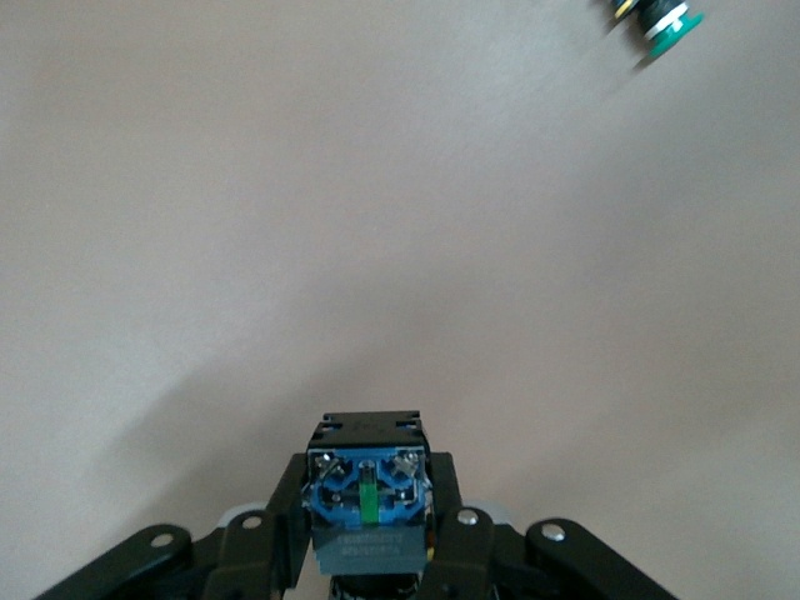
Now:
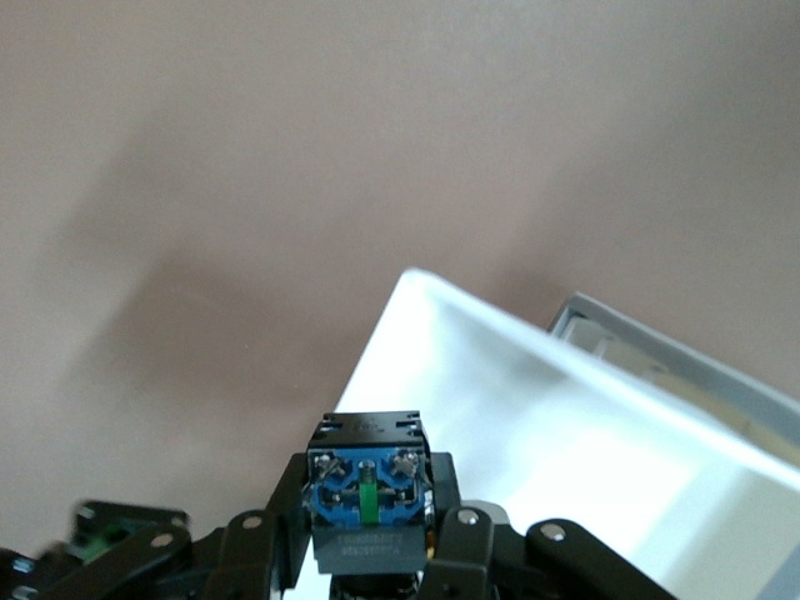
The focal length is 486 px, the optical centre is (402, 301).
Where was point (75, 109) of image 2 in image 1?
[67, 347]
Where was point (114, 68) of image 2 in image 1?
[104, 319]
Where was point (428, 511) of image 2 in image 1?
moved
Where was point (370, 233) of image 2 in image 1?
hidden
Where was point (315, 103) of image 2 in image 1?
[279, 368]
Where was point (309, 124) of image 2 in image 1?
[272, 384]
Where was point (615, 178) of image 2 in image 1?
[537, 456]
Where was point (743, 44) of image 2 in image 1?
[656, 365]
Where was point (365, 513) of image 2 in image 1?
moved
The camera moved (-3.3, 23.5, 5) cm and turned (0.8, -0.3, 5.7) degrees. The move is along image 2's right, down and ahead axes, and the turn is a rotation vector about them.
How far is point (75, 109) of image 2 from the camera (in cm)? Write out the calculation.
Match in image 1: (67, 347)
Lens distortion: small
Without the rotation = (67, 347) rotated by (-0.8, 0.3, -5.7) degrees = (77, 387)
Shift in y = 387 - 109 = 278 px
Pixels from centre = 387 - 301 = 86 px
Depth = (focal length * move down - pixels from centre * move ahead) / shift = (486 * 23.5 - 86 * 5) / 278 = (11421 - 430) / 278 = 10991 / 278 = 39.5 cm
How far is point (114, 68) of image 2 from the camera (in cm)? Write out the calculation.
Match in image 1: (104, 319)
Lens distortion: small
Without the rotation = (104, 319) rotated by (-0.8, 0.3, -5.7) degrees = (111, 355)
Shift in y = 355 - 68 = 287 px
Pixels from centre = 355 - 301 = 54 px
Depth = (focal length * move down - pixels from centre * move ahead) / shift = (486 * 23.5 - 54 * 5) / 287 = (11421 - 270) / 287 = 11151 / 287 = 38.9 cm
